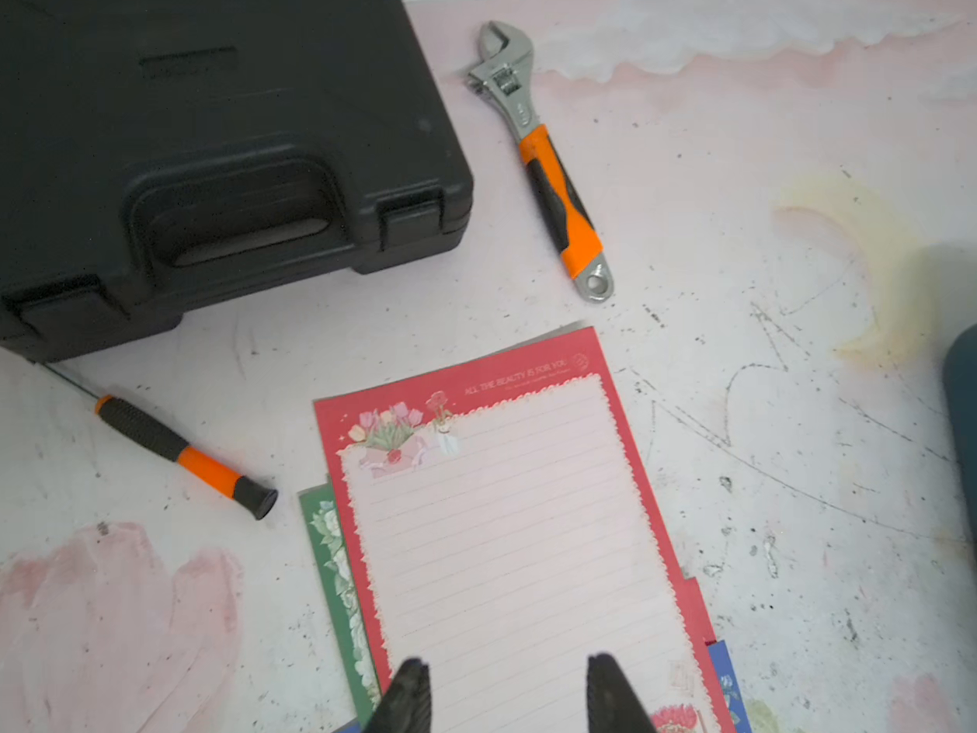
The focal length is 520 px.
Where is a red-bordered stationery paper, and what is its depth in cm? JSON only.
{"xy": [512, 557], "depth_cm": 28.4}
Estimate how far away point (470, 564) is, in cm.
27.9
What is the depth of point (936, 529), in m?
0.35
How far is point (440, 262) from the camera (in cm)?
32.2
